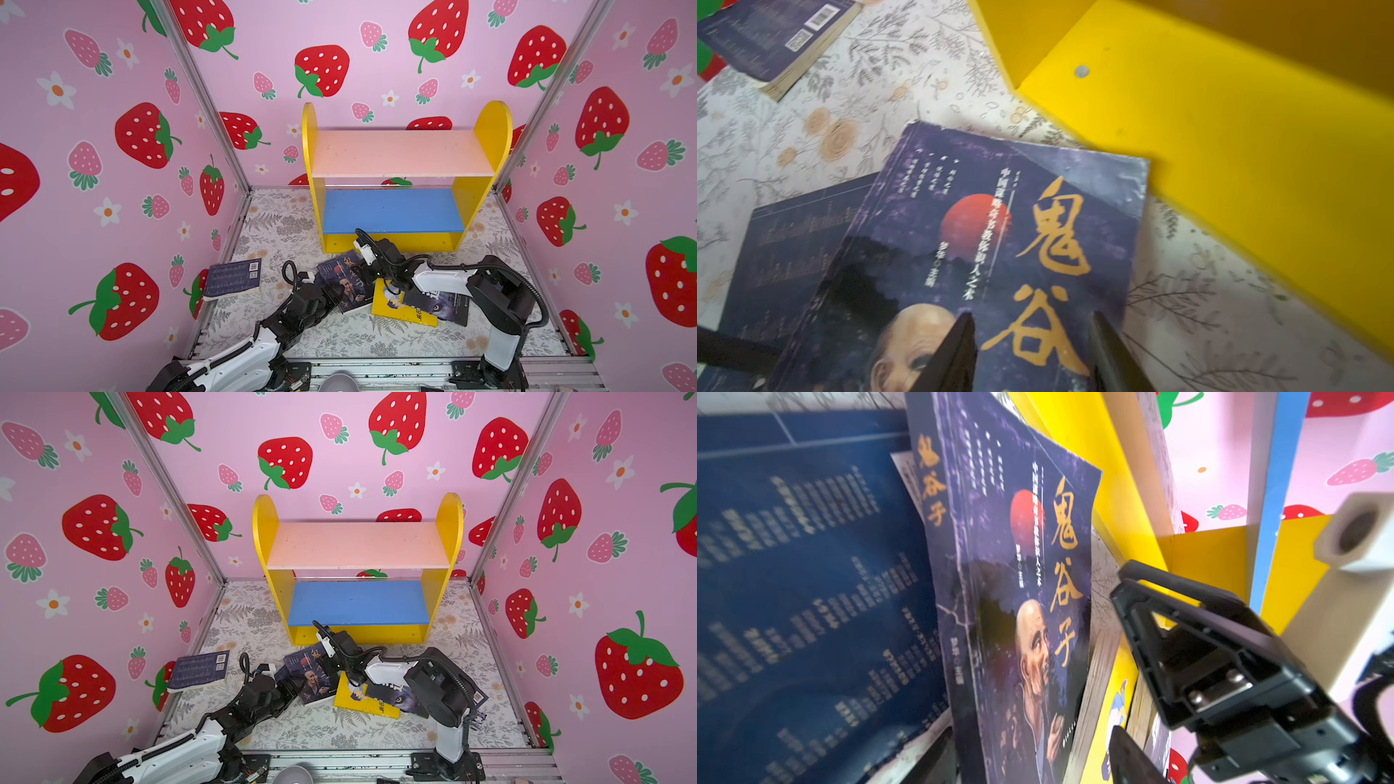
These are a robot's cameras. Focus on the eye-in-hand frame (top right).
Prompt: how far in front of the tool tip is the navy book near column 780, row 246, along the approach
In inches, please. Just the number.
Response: 3.9

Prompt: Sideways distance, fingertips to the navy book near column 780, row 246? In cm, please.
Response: left: 18.3

